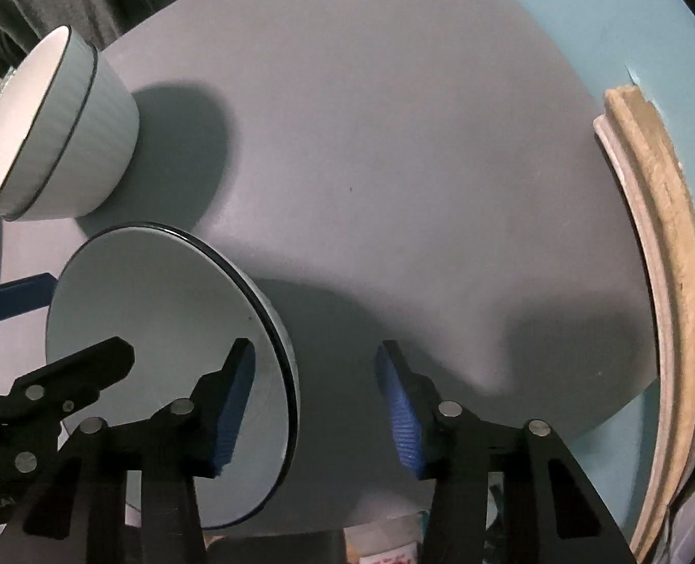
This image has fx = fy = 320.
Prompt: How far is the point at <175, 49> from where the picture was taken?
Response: approx. 6.2 in

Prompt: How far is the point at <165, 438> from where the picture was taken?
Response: approx. 2.4 in

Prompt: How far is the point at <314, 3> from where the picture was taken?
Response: approx. 5.9 in

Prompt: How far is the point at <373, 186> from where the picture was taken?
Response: approx. 5.7 in

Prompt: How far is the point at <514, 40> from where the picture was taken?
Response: approx. 5.6 in

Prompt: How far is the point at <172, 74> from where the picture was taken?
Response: approx. 6.1 in

